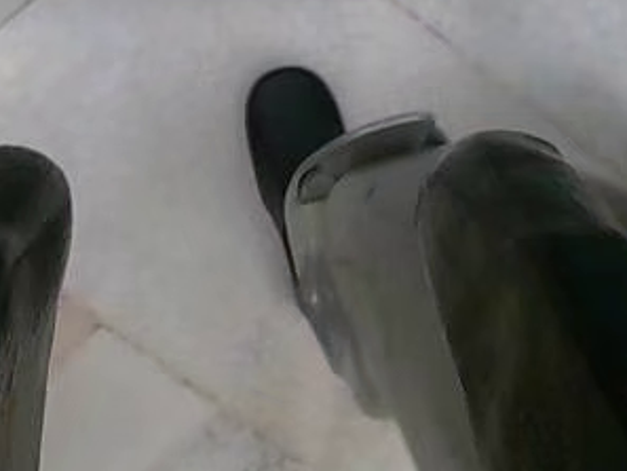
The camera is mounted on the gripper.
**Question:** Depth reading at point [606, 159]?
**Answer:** 63.5cm

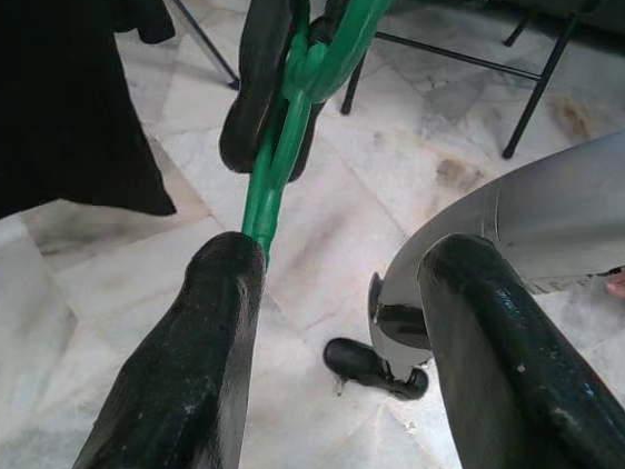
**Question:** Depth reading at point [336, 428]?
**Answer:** 73.1cm

